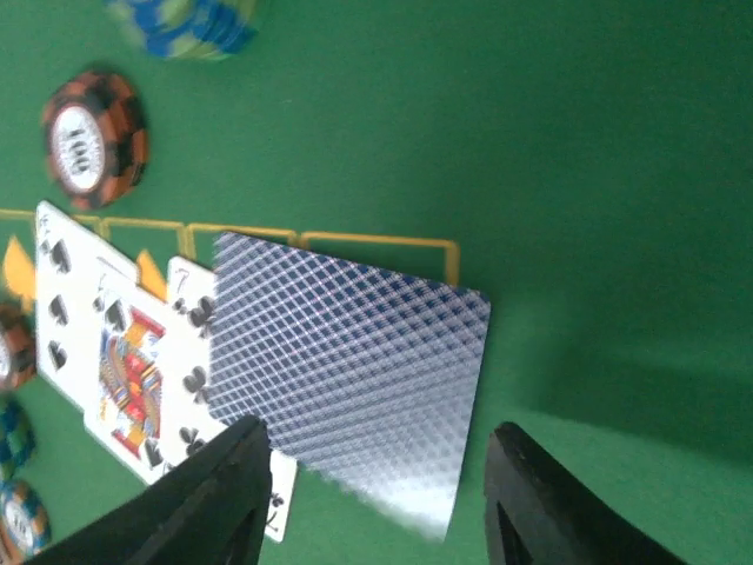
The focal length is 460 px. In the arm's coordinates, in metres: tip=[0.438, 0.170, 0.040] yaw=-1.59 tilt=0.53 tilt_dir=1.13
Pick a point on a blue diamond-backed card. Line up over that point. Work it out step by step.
Blue diamond-backed card: pixel (357, 358)
Spot straight below the gripper: (426, 398)
Gap right in the image ≈ -0.020 m
Gap up in the image ≈ 0.008 m
Image right, in the arm's axes = (cos(yaw), sin(yaw)) = (cos(-1.59), sin(-1.59)) = (-0.019, -1.000)
Image up, in the arm's axes = (-sin(yaw), cos(yaw)) = (1.000, -0.019)
Move = gap right · image right + gap up · image up = -0.020 · (-0.019, -1.000) + 0.008 · (1.000, -0.019) = (0.008, 0.020) m
New position = tip + move = (0.438, 0.170) + (0.008, 0.020) = (0.446, 0.190) m
Length of the move = √(0.008² + 0.020²) = 0.022 m
Lined up before moving (within 0.02 m)? 0.022 ≥ 0.02, so no
